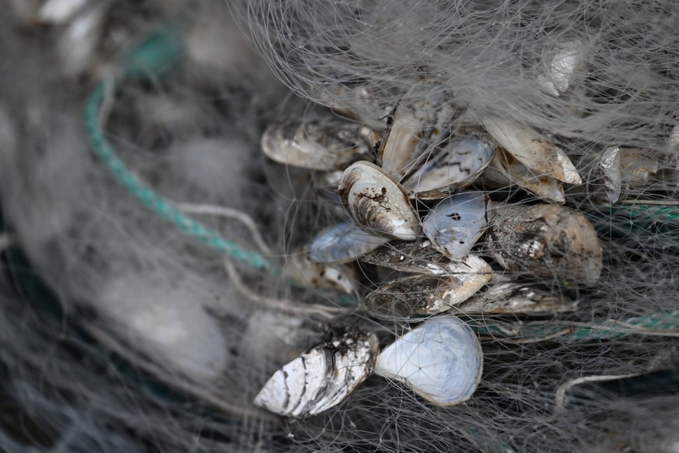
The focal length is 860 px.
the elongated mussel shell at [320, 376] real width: 1.2 cm
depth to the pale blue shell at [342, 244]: 17.6 cm
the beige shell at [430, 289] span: 2.4 cm
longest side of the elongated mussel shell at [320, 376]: 2.6 cm
